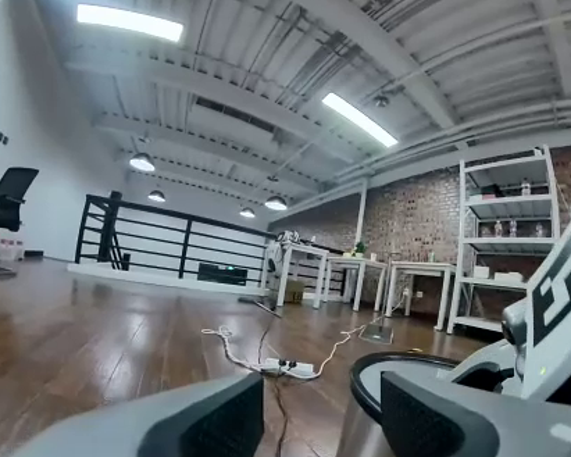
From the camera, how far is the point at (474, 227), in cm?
208.8 cm
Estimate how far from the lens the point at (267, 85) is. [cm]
298.3 cm
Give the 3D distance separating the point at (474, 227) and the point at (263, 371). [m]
2.952 m
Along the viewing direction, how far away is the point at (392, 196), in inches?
141.4 in
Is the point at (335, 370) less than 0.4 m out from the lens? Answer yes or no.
no
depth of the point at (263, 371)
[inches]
26.9 in
